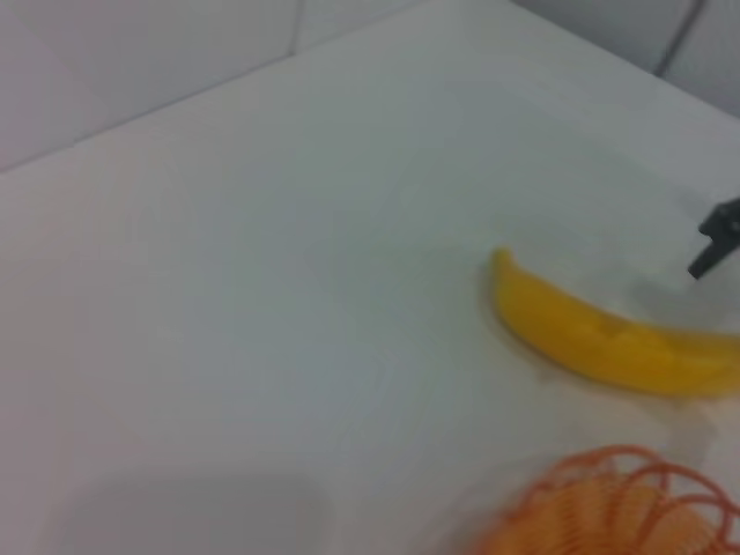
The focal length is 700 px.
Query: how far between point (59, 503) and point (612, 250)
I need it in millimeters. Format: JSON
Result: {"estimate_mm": 412}
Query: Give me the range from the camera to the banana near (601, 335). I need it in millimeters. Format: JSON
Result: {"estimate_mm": 407}
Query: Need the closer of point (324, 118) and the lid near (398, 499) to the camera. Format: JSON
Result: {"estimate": null}
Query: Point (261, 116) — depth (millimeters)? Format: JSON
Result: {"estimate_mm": 540}
